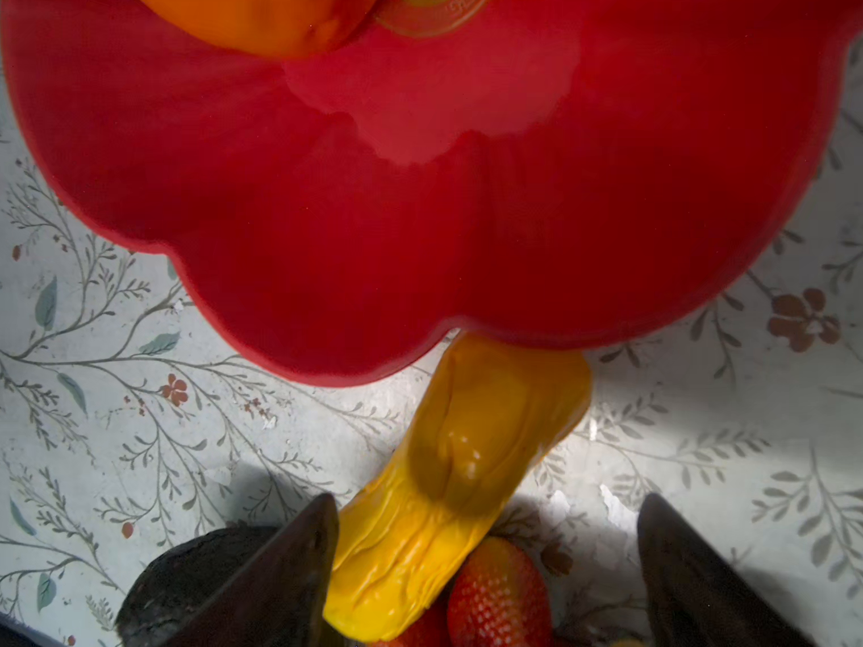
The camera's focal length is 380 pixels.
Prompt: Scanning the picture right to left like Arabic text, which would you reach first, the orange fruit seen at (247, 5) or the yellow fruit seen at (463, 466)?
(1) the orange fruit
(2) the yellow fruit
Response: 2

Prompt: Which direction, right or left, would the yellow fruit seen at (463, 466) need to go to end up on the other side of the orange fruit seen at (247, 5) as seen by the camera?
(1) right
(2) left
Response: 2

